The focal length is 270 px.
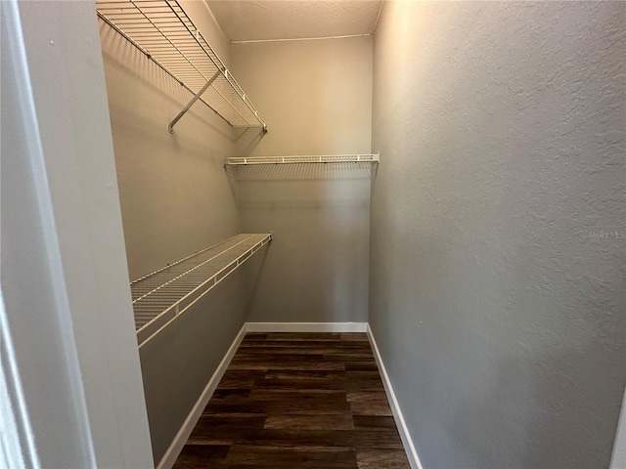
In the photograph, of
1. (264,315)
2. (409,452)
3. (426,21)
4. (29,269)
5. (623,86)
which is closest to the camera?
(29,269)

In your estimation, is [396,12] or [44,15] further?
[396,12]

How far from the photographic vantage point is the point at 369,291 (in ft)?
7.59

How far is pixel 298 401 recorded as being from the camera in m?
1.63

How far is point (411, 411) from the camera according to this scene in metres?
1.24

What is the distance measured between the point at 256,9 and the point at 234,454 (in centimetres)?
254

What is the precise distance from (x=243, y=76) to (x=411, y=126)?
1587 millimetres

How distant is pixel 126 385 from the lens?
0.43 m

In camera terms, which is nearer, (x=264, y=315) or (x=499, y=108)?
(x=499, y=108)

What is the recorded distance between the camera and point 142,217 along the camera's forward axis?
1.04m

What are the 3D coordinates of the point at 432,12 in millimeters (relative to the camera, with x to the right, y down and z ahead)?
(420, -781, 931)

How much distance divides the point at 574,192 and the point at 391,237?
1095mm

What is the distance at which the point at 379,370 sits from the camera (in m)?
1.89

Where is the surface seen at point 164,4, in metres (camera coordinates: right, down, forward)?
(-0.61, -0.94, 1.08)

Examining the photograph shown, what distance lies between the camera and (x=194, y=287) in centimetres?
103

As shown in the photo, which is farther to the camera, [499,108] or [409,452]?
[409,452]

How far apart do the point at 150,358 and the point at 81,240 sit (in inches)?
37.4

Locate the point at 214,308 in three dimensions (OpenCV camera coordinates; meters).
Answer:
(-0.65, 0.49, 1.76)

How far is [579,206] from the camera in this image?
413 millimetres

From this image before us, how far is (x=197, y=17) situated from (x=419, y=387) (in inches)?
87.7

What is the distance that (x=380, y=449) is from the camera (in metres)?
1.32

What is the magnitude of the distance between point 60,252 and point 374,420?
5.51 ft

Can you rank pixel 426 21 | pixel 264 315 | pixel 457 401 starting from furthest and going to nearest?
1. pixel 264 315
2. pixel 426 21
3. pixel 457 401
